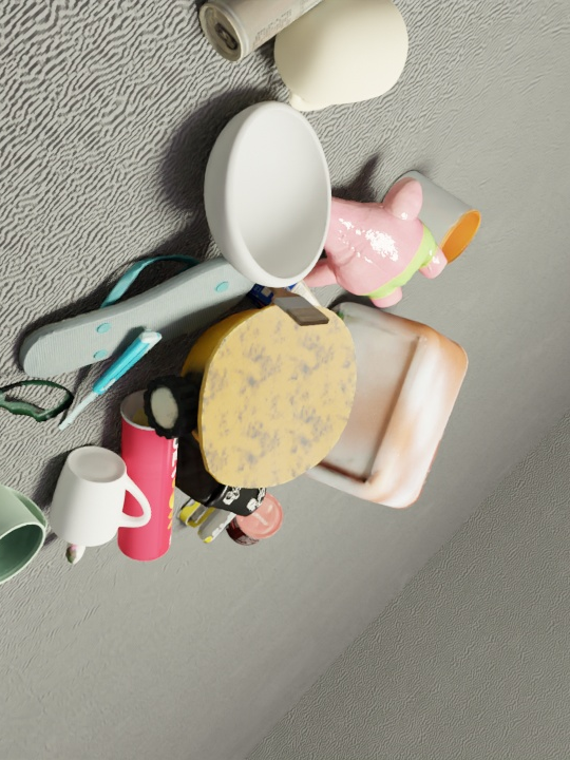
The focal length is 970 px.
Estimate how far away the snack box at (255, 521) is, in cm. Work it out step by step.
Edge pixels: (231, 539), (280, 504)
Actual size parallel to the image plane ≈ 9.3 cm
Apparent size = sqrt((280 - 231)^2 + (539 - 504)^2) = 60 px
Distance from the camera = focal length * actual size / apparent size = 970 * 9.3 / 60 = 150.3 cm
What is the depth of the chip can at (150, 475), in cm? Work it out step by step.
Edge pixels: (143, 392), (139, 561)
Actual size parallel to the image plane ≈ 20.3 cm
Apparent size = sqrt((143 - 139)^2 + (561 - 392)^2) = 169 px
Distance from the camera = focal length * actual size / apparent size = 970 * 20.3 / 169 = 116.5 cm
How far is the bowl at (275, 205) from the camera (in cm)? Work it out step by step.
Edge pixels: (267, 101), (267, 286)
Actual size parallel to the image plane ≈ 18.2 cm
Apparent size = 286 - 101 = 185 px
Distance from the camera = focal length * actual size / apparent size = 970 * 18.2 / 185 = 95.4 cm
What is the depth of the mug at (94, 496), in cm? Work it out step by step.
Edge pixels: (49, 512), (151, 512)
Actual size parallel to the image plane ≈ 11.8 cm
Apparent size = 151 - 49 = 102 px
Distance from the camera = focal length * actual size / apparent size = 970 * 11.8 / 102 = 112.2 cm
